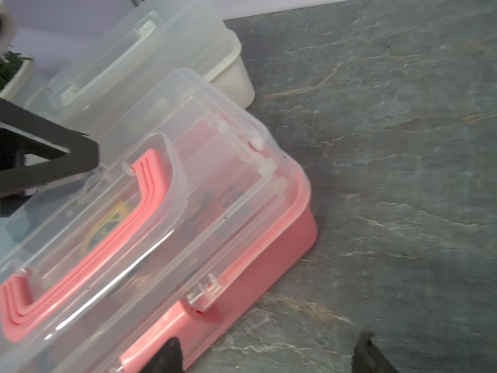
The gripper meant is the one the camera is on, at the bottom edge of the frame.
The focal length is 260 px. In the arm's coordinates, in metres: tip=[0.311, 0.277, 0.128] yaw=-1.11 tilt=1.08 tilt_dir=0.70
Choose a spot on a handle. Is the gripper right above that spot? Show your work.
Handle: at (25, 312)
Where the gripper would land: (328, 371)
Gap right in the picture ≈ -0.148 m
Gap up in the picture ≈ 0.023 m
Picture right, in the arm's axes = (cos(yaw), sin(yaw)) = (cos(-1.11), sin(-1.11)) = (0.445, -0.896)
Picture up, in the arm's axes = (-sin(yaw), cos(yaw)) = (0.896, 0.445)
Move = gap right * picture right + gap up * picture up = -0.148 * (0.445, -0.896) + 0.023 * (0.896, 0.445) = (-0.045, 0.143) m
Goal = tip + move = (0.311, 0.277) + (-0.045, 0.143) = (0.266, 0.420) m
Length of the move = sqrt((-0.045)^2 + 0.143^2) = 0.150 m
Lined up (within 0.02 m)? 0.150 >= 0.02, so no
